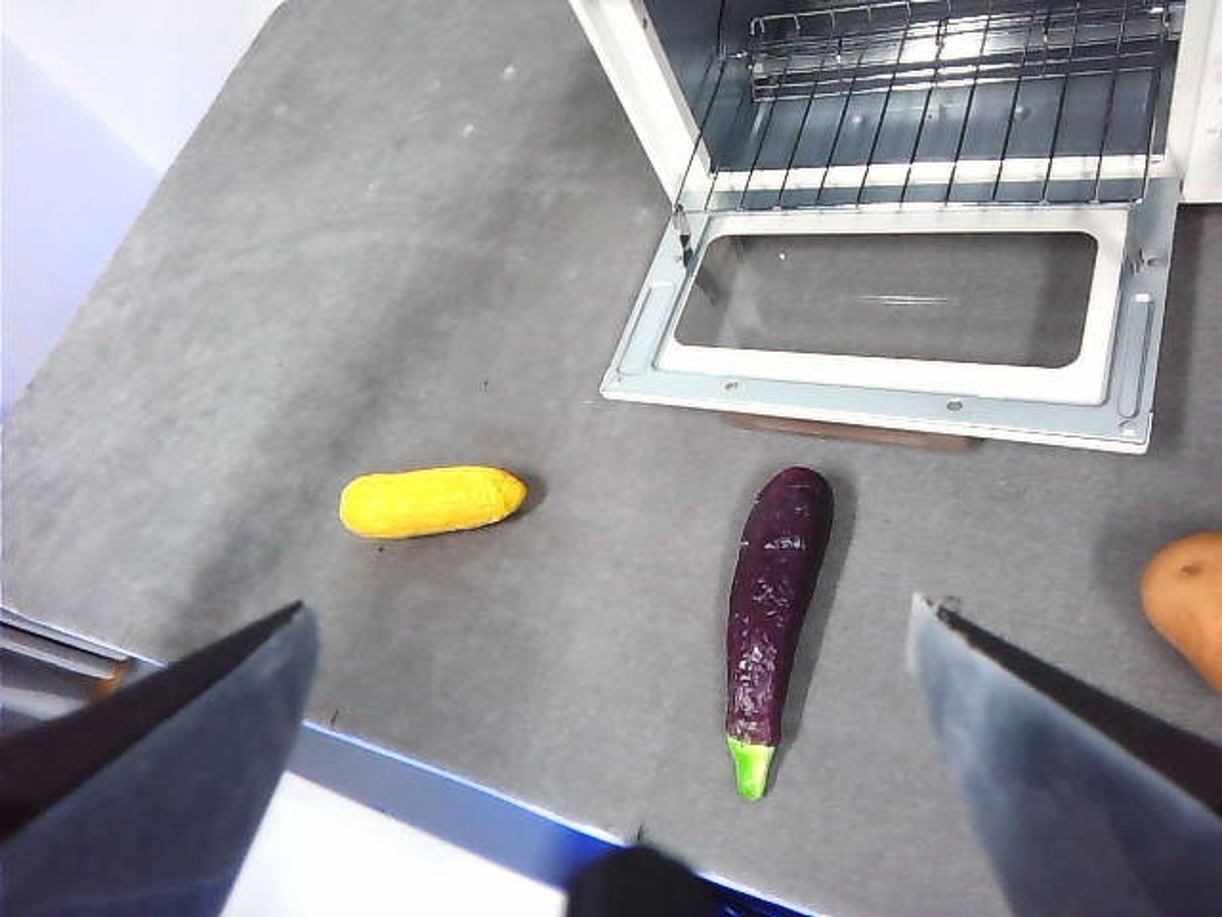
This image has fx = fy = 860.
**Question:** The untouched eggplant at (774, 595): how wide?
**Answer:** About 3.5 cm.

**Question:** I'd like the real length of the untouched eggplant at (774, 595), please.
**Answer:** About 15.7 cm.

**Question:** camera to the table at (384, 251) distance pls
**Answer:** About 73.8 cm.

